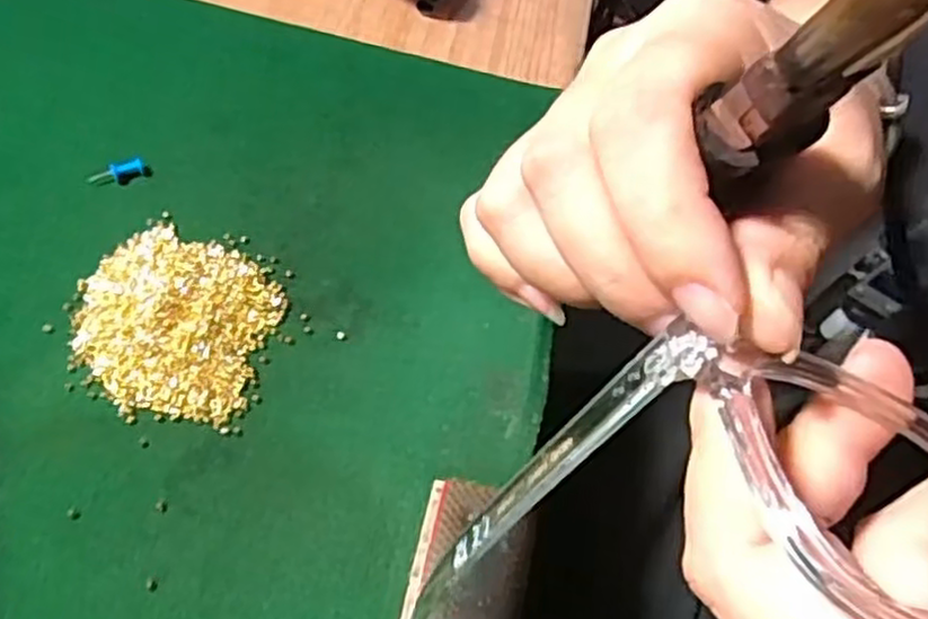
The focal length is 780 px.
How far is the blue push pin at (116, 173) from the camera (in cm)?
32.7
